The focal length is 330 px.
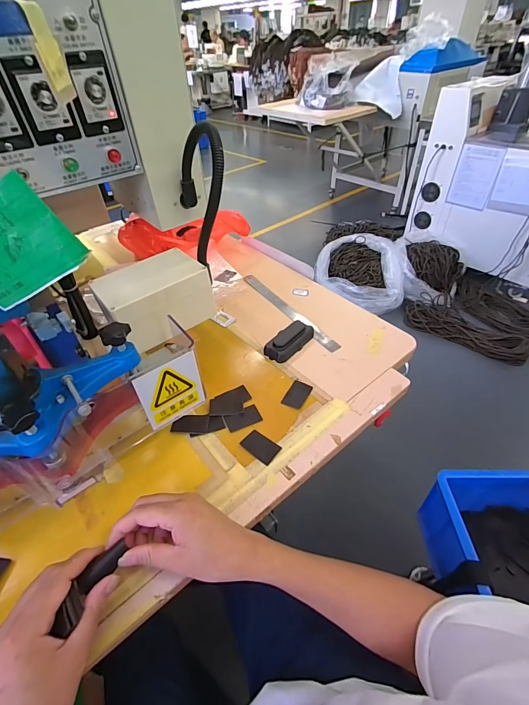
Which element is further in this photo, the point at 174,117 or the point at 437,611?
the point at 174,117

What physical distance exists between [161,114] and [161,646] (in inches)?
34.62

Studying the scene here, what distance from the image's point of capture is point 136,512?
0.36 metres

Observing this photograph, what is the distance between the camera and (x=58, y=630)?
0.996 ft

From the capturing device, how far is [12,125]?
0.40 m

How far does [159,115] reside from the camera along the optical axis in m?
0.49

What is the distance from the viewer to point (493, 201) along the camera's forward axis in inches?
73.47

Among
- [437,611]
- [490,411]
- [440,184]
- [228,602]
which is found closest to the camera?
[437,611]

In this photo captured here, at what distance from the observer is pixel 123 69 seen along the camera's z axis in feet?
1.46

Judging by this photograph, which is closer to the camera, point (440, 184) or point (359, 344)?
point (359, 344)

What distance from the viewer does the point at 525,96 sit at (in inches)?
69.37

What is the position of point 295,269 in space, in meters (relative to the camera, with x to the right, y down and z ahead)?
(0.079, -0.210, 0.845)

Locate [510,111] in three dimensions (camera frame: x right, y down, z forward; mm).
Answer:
(1362, -1336, 1847)

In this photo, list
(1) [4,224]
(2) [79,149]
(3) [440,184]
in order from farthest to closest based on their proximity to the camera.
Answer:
(3) [440,184] > (2) [79,149] > (1) [4,224]

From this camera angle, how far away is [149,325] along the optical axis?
502mm

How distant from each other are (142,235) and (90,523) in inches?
23.56

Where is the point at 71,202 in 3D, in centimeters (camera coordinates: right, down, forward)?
(-39.7, -30.8, 68.5)

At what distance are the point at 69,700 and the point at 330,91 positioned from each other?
295.0cm

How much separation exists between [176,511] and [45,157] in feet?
1.57

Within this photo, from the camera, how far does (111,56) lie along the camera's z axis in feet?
1.42

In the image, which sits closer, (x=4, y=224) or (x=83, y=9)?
(x=4, y=224)

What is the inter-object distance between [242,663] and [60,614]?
385 millimetres

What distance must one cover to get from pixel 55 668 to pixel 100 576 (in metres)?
0.07
